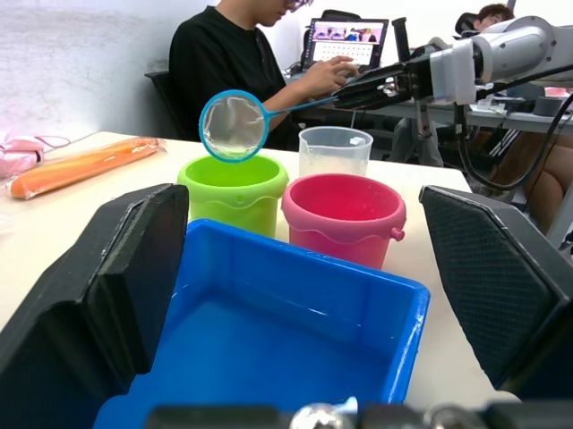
Input: Which object, the point at (102, 79) or the point at (273, 288), has more distance to the camera?
Output: the point at (102, 79)
Input: Which object, the point at (278, 164) or the point at (301, 261), has more distance to the camera?
Output: the point at (278, 164)
Input: Which object, the point at (329, 306) or the point at (502, 37), has more distance to the camera?
Output: the point at (502, 37)
Input: How far is the point at (329, 306) to the point at (273, 288)? Measure in cm.
Output: about 4.8 cm
Input: What is the distance between the camera and the point at (438, 396)? Measure in cm.
Output: about 24.0 cm
Input: Measure how far the point at (301, 261) and the point at (502, 37) are from each other. Measure in cm.
Output: about 28.4 cm
